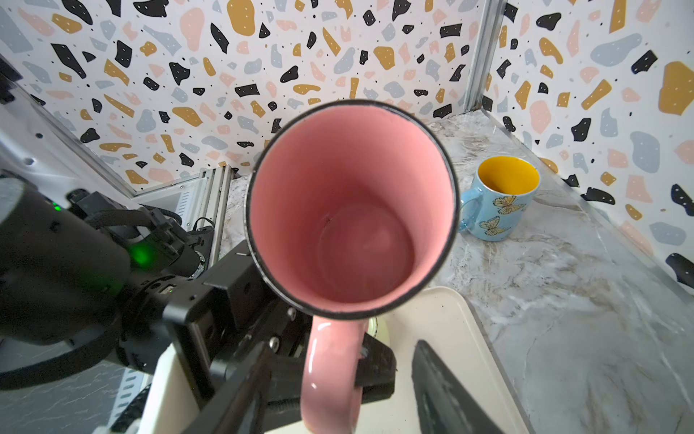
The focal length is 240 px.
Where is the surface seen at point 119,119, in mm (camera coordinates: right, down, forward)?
(-527, -210, 576)

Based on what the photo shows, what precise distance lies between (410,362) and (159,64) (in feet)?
2.351

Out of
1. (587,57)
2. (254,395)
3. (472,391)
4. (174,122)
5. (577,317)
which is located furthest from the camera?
(174,122)

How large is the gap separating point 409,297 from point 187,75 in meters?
0.670

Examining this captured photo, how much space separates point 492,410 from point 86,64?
894 mm

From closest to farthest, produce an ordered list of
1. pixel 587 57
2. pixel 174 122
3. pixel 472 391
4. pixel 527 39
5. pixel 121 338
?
pixel 121 338 → pixel 472 391 → pixel 587 57 → pixel 527 39 → pixel 174 122

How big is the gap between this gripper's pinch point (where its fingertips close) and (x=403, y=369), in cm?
30.0

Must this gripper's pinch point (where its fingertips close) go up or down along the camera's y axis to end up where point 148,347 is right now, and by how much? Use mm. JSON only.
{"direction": "down", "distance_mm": 19}

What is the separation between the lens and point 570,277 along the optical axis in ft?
1.232

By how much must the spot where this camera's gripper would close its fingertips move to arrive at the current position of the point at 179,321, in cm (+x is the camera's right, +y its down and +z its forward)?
(-7.0, -0.6, 1.3)

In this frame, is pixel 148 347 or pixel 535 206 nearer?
pixel 148 347

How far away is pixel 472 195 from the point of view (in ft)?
1.217

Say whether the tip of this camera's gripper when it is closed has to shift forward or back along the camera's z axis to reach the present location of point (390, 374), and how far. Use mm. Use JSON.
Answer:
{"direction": "forward", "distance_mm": 29}

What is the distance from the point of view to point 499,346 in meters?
0.337

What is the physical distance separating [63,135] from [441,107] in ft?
3.145

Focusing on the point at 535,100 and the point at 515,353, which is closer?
the point at 515,353

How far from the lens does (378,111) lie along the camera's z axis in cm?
10.7

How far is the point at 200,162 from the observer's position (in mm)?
686

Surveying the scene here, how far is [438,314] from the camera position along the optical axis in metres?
0.371

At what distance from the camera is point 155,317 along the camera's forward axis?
0.142m

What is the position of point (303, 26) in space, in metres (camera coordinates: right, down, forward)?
(-0.082, -0.380, 0.526)

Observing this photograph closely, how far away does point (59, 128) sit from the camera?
55.6 centimetres

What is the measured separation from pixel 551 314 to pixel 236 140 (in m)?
0.742

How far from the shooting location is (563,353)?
0.321 m

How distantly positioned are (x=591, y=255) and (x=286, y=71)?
26.71 inches

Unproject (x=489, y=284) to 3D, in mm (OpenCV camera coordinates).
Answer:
(237, 105, 388)

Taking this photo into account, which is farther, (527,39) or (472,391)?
(527,39)
